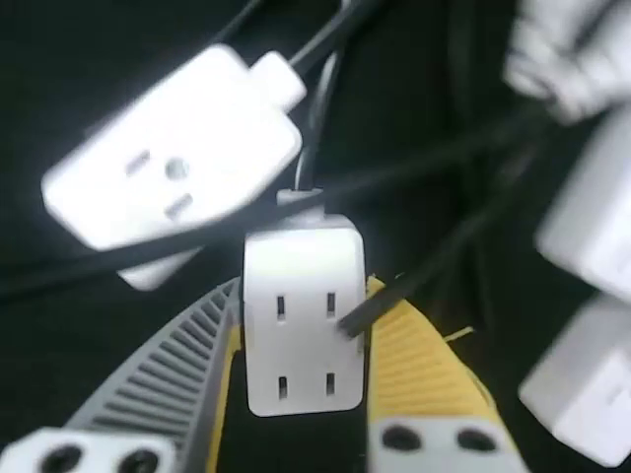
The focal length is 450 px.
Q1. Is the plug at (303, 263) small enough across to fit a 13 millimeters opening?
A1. No.

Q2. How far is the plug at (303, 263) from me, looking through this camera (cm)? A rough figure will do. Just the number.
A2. 12

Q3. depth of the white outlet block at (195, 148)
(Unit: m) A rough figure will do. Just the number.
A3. 0.12

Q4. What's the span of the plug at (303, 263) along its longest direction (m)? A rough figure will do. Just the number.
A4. 0.06

